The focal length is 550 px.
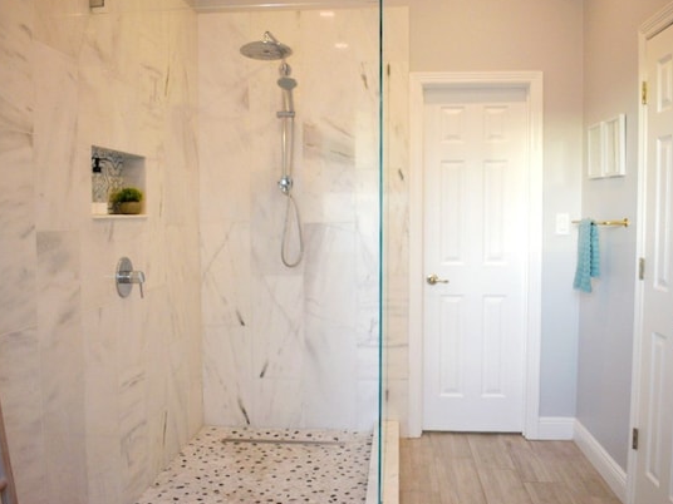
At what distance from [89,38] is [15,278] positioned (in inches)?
37.3

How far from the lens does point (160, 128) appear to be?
101 inches

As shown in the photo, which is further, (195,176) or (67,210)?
(195,176)

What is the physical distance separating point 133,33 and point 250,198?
97 centimetres

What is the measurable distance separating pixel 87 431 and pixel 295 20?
2170 mm

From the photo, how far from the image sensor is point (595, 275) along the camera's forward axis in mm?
2802

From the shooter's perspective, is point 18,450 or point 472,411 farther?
point 472,411

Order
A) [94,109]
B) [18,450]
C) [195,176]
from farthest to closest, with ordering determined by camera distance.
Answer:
[195,176]
[94,109]
[18,450]

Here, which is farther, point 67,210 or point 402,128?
point 402,128

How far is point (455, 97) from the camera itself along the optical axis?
3228 millimetres

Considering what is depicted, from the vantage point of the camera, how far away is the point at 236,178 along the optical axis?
295cm

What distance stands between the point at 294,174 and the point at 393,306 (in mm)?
948

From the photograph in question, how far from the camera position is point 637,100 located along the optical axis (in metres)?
2.42

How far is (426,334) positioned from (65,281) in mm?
2084

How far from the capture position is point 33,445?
1.69 m

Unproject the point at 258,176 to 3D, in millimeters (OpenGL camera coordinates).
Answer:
(-419, 407, -2937)

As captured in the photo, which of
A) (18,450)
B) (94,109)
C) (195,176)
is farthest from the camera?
(195,176)

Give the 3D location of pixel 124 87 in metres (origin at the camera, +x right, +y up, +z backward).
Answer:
(-0.86, 0.68, -2.26)

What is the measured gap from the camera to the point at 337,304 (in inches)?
117

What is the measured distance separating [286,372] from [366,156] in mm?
1255

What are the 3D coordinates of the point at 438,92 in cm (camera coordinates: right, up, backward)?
(61, 95, -322)

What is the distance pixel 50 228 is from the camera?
5.90 feet

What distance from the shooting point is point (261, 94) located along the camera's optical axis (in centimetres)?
292
